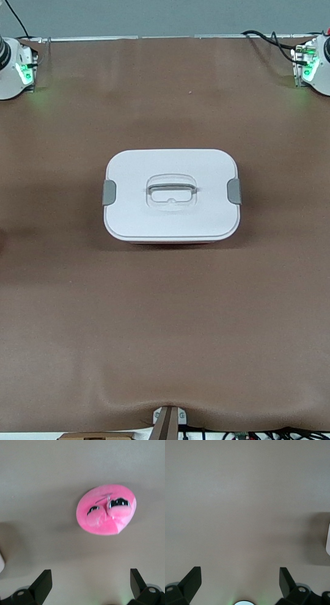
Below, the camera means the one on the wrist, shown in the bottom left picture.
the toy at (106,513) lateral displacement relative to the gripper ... Right 2.7 centimetres
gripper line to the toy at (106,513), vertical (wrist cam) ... Up 6.3 centimetres
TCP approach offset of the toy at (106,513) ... 16.6 centimetres
